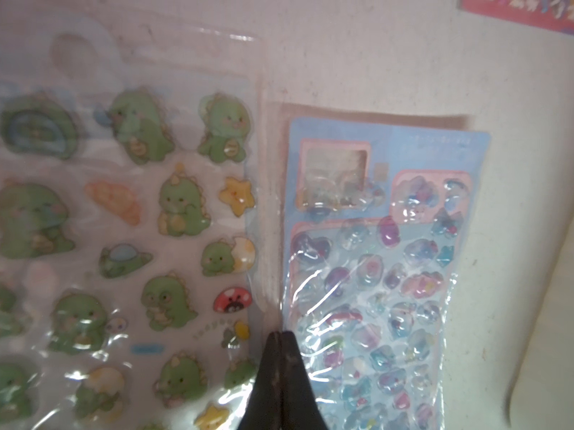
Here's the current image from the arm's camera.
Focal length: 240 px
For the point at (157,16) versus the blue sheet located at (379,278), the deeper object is the blue sheet located at (379,278).
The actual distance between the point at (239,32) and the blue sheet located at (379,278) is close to 10.2 cm.
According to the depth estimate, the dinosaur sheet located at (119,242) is 7.1 cm from the camera.
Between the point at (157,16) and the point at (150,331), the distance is 8.9 cm.
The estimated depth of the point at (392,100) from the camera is 9.4 cm.
